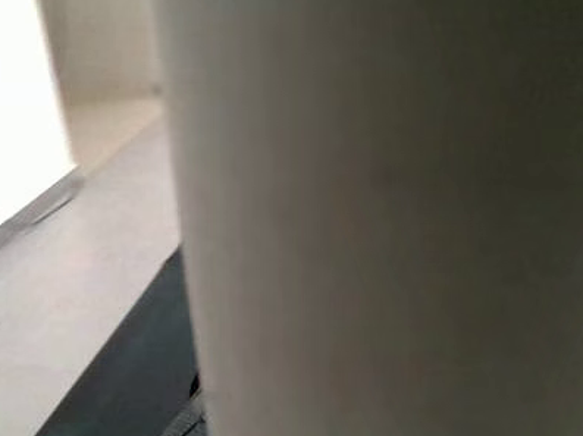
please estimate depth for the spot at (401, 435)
around 4.7 centimetres
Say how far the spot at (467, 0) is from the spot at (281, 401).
around 3.5 centimetres
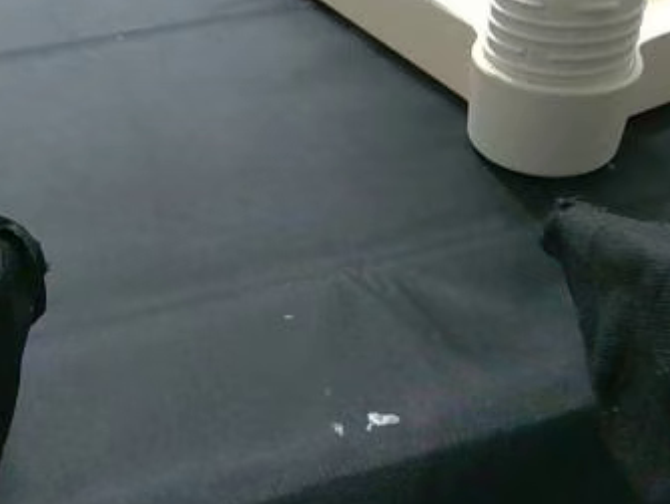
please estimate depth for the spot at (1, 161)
around 29.2 centimetres
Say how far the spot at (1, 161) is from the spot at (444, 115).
around 16.9 centimetres
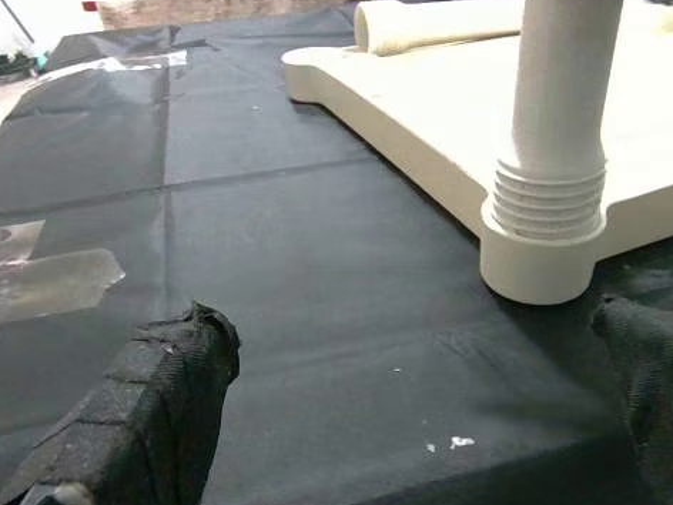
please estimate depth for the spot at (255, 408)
around 21.7 centimetres
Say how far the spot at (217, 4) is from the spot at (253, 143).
around 81.5 centimetres
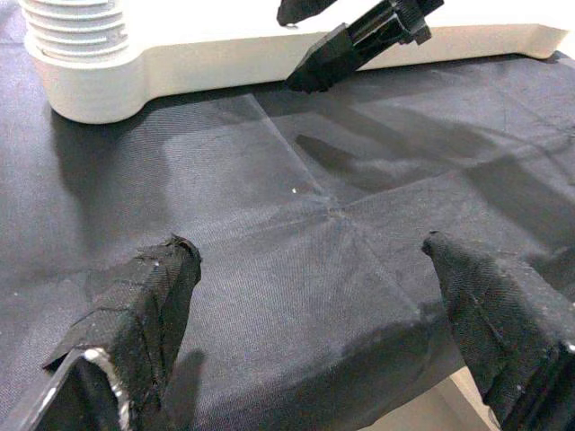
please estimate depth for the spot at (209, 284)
around 16.4 centimetres
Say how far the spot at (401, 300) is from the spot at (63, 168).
around 18.7 centimetres
